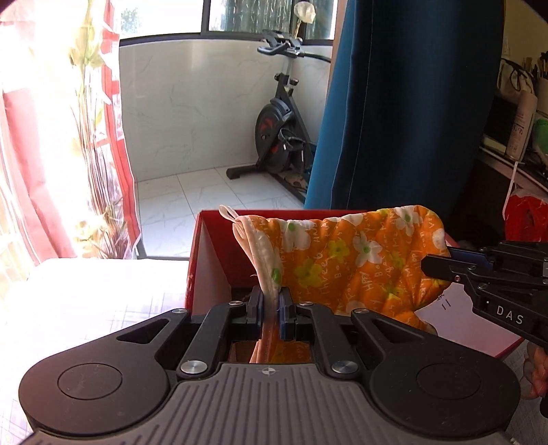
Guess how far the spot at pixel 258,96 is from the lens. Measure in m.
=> Approximately 1.738 m.
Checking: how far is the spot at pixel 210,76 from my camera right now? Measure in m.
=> 1.511 m or so.
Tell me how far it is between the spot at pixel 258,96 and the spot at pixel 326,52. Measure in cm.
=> It's about 62.2 cm.
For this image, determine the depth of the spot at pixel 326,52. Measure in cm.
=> 134.7 cm, roughly.
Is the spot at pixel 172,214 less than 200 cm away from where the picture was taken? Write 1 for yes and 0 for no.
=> 1
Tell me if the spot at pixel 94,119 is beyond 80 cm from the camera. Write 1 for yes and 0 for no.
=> 0
